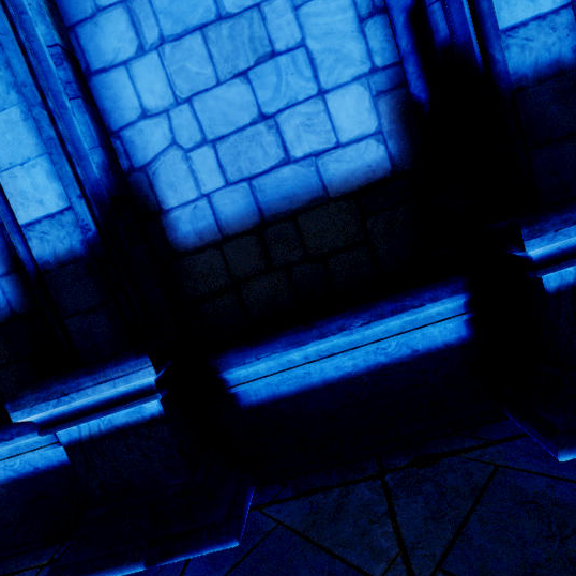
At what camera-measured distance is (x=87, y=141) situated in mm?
2338

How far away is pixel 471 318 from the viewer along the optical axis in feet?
7.51

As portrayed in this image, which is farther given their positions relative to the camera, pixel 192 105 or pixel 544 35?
pixel 192 105

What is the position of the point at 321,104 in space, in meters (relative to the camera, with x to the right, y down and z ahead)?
(0.23, -1.24, 2.40)

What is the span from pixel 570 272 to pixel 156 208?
2635 millimetres

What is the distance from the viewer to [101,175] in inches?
92.8

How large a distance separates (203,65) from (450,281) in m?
2.18

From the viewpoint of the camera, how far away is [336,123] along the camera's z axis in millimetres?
2407

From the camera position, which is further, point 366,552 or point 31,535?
point 31,535

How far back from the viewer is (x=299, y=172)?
8.06ft

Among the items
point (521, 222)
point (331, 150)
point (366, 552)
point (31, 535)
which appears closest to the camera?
point (366, 552)

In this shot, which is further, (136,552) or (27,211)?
(27,211)

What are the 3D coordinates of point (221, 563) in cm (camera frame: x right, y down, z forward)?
(-36, 151, 179)

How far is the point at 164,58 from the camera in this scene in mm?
2453

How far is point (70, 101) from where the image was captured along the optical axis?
2.32 m

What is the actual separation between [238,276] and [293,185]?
768 mm

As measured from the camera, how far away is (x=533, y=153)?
1985 mm

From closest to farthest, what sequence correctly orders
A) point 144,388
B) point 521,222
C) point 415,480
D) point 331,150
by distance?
point 521,222
point 415,480
point 144,388
point 331,150

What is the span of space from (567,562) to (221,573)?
1569 mm

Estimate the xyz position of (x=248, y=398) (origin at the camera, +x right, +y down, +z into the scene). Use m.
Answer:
(-0.29, 0.82, 2.48)

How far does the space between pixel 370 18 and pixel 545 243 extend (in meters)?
1.80

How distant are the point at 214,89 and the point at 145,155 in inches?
26.5

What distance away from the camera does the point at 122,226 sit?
2383 millimetres
